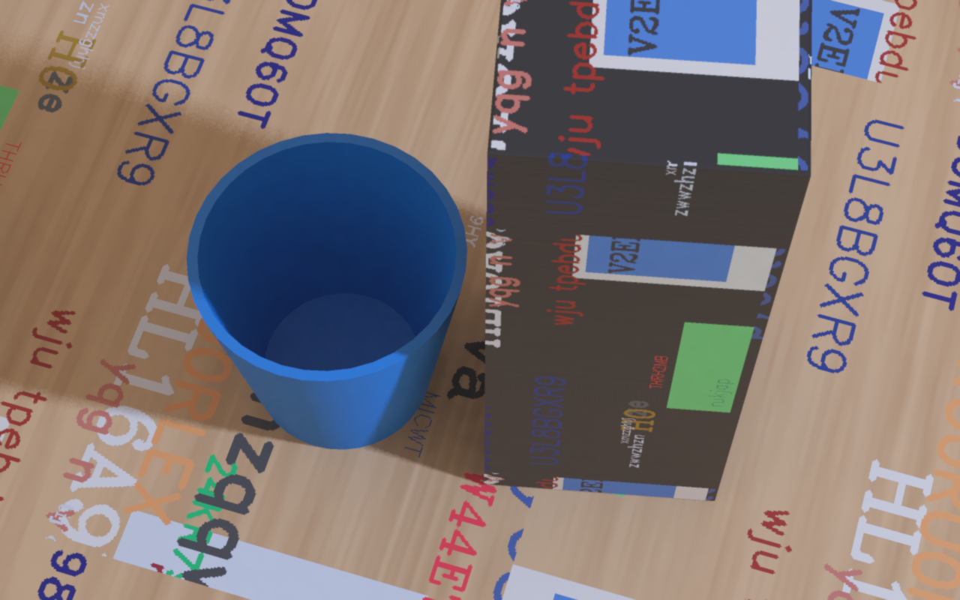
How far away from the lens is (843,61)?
67.7 centimetres

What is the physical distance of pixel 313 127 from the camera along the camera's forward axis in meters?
0.665

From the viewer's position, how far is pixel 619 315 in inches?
19.65

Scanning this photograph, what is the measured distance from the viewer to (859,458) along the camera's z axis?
61.3 cm

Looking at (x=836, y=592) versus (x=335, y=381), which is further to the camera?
(x=836, y=592)

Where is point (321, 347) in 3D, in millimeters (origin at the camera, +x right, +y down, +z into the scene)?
(-49, 15, 625)

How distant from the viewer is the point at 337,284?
0.629 meters

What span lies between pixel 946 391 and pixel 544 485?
128 millimetres

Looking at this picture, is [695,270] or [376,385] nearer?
[695,270]

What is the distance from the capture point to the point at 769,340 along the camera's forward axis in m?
0.631

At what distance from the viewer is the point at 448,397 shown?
62.2cm

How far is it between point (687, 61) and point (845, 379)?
0.208 m

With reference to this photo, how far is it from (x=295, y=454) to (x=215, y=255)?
7.4 centimetres

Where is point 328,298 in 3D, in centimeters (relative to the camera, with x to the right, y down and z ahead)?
(-4.7, 0.0, 63.2)

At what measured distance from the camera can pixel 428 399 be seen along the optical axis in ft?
2.039

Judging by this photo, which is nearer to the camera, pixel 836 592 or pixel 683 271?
pixel 683 271
